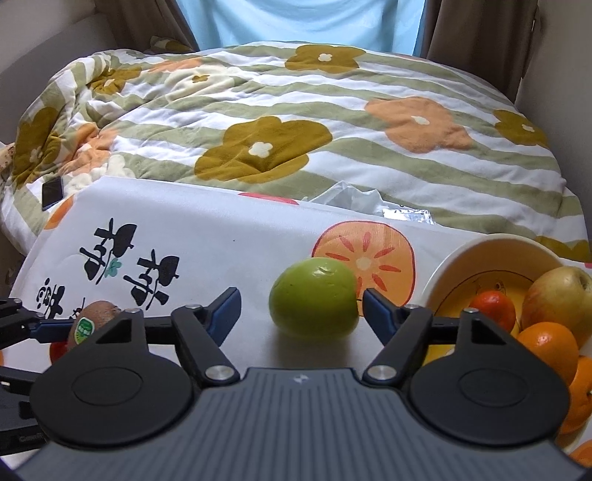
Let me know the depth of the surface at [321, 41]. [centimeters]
117.3 centimeters
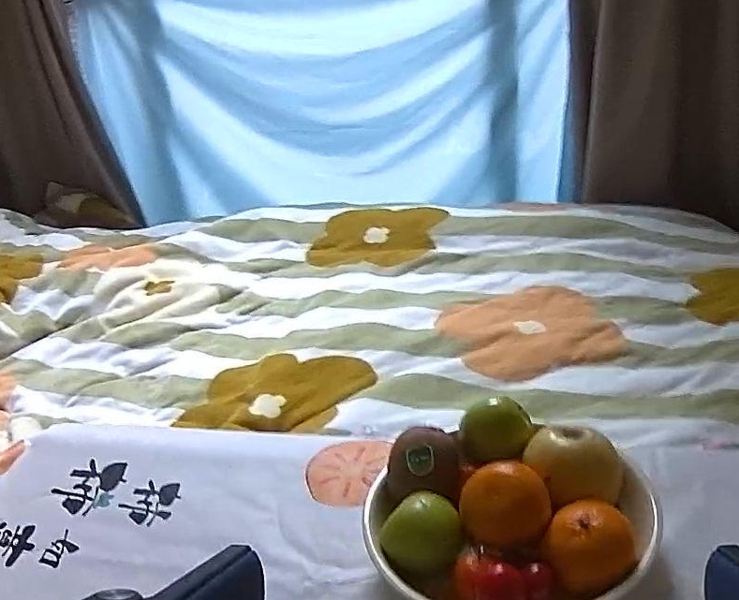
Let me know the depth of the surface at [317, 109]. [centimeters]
179.0 centimeters
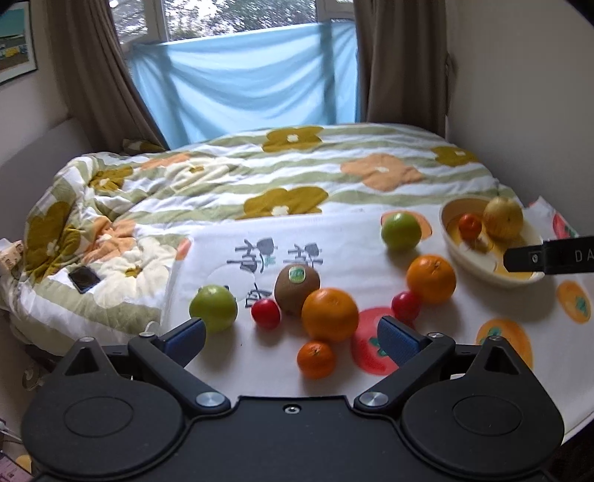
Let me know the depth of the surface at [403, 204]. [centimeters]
76.9 centimeters
